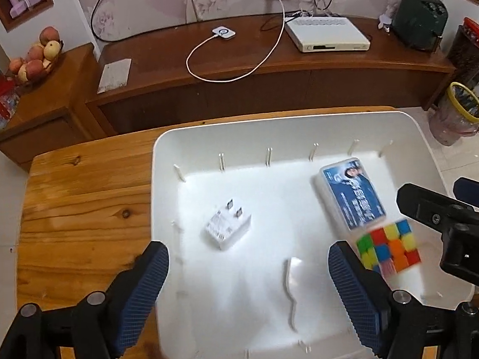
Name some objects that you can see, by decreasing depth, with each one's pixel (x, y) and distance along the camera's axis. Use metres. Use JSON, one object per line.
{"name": "white router", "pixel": [317, 34], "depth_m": 0.874}
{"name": "white power adapter", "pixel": [230, 222], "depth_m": 0.240}
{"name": "colorful puzzle cube", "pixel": [389, 250], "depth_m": 0.224}

